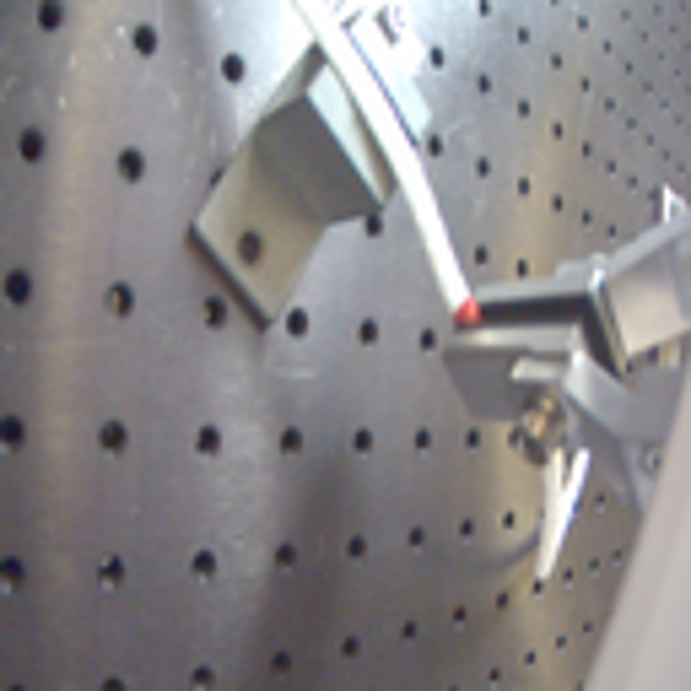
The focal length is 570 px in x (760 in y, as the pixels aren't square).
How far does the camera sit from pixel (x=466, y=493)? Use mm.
about 199 millimeters
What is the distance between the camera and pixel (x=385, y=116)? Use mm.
about 128 millimeters
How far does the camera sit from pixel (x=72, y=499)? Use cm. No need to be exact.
about 12 centimeters
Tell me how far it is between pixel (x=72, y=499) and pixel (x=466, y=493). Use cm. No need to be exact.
about 13 centimeters
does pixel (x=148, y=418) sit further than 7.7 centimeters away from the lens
yes
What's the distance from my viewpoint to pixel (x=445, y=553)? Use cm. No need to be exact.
about 19 centimeters
